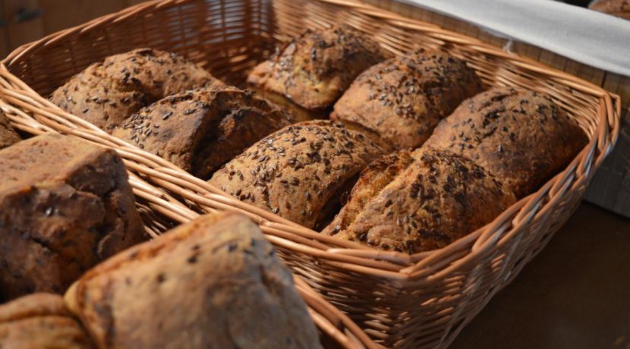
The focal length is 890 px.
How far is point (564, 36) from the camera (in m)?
0.683
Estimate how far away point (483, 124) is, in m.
0.639
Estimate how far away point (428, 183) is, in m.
0.539
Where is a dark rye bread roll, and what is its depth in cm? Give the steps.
Position in the image: (420, 201)
Opposite edges: (322, 231), (509, 190)
Span in pixels = √((509 − 322)² + (231 − 190)²) = 191 px
Physical span ≈ 11.5 cm
Distance = focal length × physical span ÷ span in pixels = 890 × 11.5 ÷ 191 = 53.6 cm
